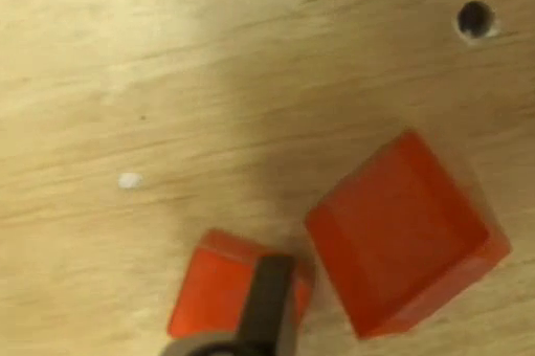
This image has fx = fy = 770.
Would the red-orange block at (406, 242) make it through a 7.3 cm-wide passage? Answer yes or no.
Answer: yes
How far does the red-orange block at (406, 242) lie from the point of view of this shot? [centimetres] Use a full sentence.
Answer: The red-orange block at (406, 242) lies at roughly 18.8 cm from the camera.
